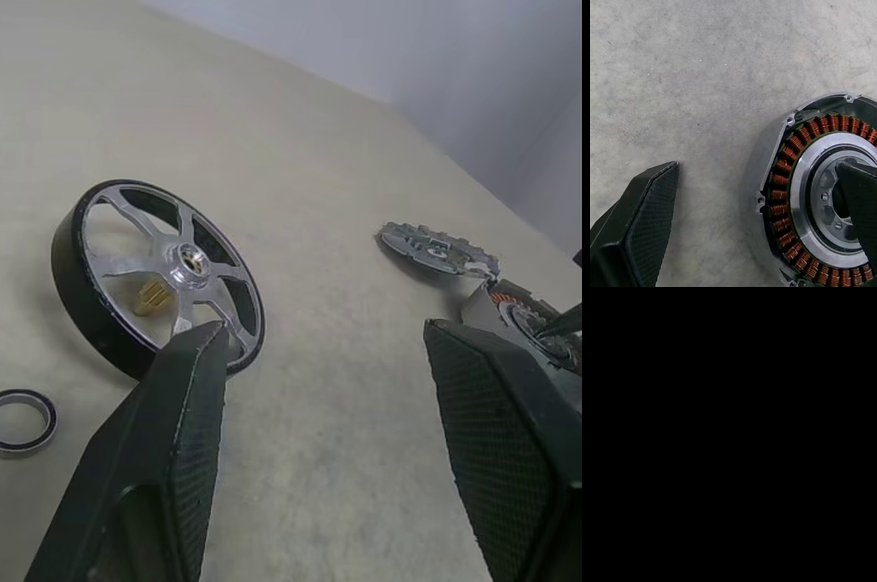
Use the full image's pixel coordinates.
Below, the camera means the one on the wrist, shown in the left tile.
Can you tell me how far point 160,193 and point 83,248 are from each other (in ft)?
0.175

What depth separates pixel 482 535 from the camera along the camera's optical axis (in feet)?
0.250

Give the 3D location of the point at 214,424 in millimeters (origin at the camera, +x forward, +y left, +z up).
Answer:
(87, 14, -24)

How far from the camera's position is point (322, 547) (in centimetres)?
14.6

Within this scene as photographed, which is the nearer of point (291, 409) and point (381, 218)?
point (291, 409)

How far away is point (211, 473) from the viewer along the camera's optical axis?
8.1 cm

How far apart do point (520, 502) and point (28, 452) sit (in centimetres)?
11.8

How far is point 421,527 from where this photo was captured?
0.560 feet

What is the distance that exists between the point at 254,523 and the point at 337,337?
0.112m

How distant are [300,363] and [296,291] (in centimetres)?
5.3

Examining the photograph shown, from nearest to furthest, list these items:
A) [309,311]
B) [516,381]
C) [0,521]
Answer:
[516,381] → [0,521] → [309,311]

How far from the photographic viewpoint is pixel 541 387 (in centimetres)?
7.0

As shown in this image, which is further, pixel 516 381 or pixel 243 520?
pixel 243 520

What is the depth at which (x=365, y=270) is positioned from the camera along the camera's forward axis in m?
0.311

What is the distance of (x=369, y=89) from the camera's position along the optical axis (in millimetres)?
876

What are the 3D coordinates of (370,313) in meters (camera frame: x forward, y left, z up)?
(0.272, -0.044, -0.013)

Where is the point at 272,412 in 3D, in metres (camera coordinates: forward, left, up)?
(0.179, 0.007, -0.045)

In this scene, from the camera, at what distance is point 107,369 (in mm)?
157

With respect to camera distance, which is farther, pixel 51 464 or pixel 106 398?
pixel 106 398

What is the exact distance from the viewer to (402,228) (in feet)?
1.200

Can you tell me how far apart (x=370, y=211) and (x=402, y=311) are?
0.451 feet

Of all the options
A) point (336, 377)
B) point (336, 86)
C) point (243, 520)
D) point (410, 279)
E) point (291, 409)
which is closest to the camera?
point (243, 520)

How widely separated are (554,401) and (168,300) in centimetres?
13.6
